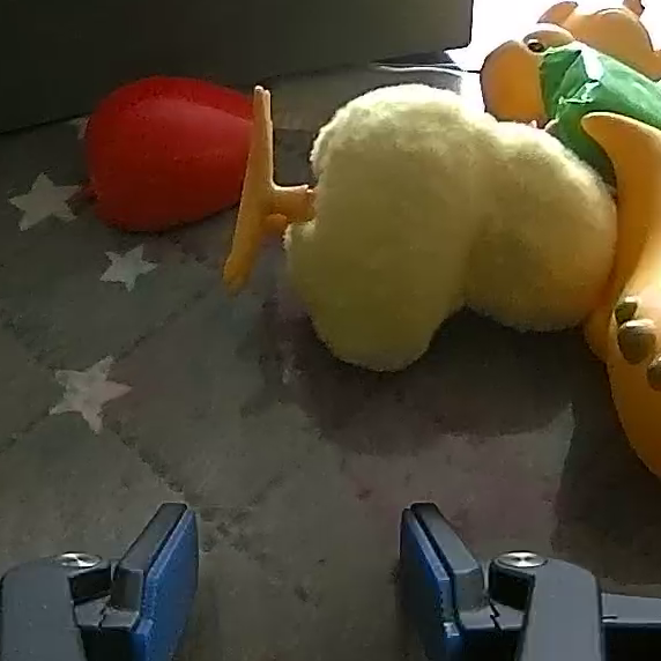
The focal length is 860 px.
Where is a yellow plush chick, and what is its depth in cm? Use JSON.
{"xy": [440, 207], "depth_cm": 18.5}
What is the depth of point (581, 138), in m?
0.206
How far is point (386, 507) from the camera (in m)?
0.181
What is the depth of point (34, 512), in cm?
18.3
